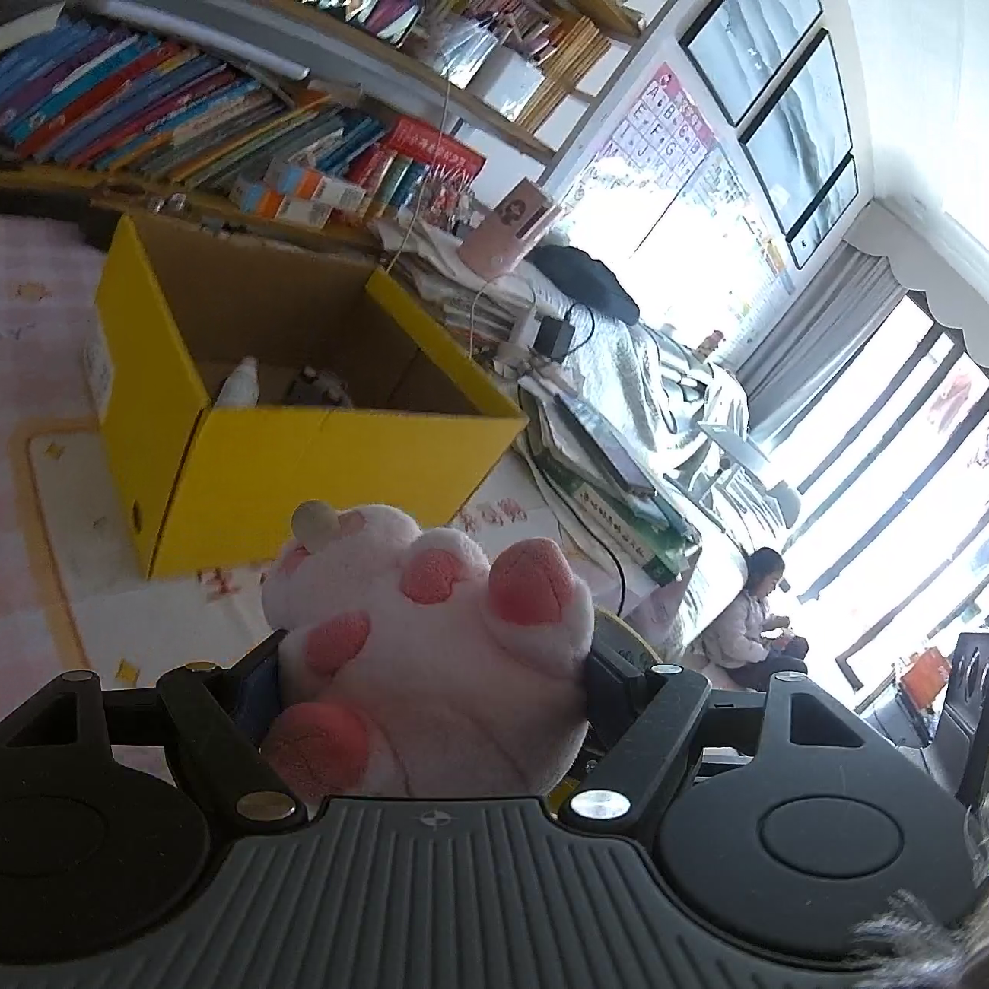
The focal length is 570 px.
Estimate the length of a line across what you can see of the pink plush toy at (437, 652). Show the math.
Real size ~ 6.7 cm
Edge pixels: (280, 652), (586, 652)
Size in the image = 586 - 280 = 306 px
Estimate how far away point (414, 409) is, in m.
0.452
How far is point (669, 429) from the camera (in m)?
2.038
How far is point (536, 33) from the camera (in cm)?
63.8
